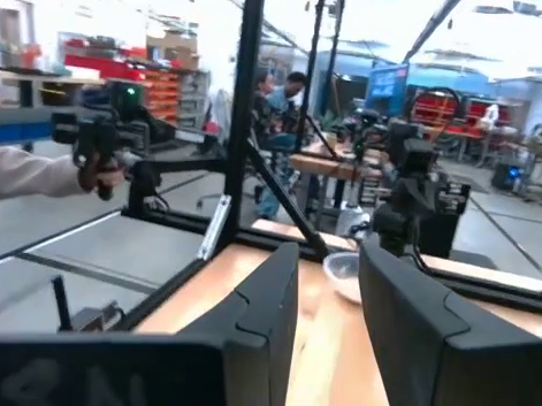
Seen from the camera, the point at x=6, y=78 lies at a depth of 2.90 m.
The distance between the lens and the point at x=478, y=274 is 0.84 m.
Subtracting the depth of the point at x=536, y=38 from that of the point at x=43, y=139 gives -1.15 m.
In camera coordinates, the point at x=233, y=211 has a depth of 0.84 m.
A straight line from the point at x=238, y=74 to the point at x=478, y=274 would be 0.70 m long.
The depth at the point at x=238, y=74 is 0.75 m.
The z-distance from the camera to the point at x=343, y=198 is 3.33 m.
